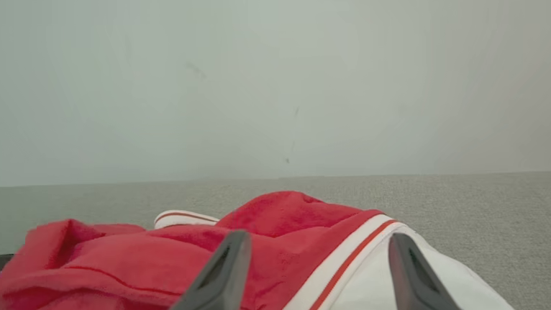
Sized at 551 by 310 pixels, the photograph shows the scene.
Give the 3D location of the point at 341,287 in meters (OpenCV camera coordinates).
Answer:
(0.032, 0.067, 0.169)

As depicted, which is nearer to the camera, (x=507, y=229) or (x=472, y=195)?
(x=507, y=229)

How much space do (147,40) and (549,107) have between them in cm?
65.3

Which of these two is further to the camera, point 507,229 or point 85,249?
point 507,229

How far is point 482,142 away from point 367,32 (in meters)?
0.26

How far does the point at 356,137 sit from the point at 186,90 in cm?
30.0

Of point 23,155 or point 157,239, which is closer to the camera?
point 157,239

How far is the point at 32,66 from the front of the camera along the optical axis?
703 millimetres

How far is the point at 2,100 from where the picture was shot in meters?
0.74

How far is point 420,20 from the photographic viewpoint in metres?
0.53

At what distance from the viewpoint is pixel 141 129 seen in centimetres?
70.5

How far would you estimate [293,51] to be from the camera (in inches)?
23.30

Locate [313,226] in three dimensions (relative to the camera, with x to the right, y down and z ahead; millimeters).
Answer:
(23, 45, 220)

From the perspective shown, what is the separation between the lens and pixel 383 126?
0.60 meters

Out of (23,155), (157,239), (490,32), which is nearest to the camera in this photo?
(157,239)

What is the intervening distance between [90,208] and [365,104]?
16.66 inches

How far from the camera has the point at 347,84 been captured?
592 mm

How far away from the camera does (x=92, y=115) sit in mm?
714

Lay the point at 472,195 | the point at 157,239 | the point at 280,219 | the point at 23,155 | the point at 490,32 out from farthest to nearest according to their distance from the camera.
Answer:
the point at 23,155 → the point at 490,32 → the point at 472,195 → the point at 280,219 → the point at 157,239

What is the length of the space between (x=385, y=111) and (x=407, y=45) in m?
0.10

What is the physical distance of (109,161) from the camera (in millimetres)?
748

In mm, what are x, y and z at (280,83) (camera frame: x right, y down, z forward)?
(9, -114, 616)

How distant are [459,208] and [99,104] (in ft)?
2.10
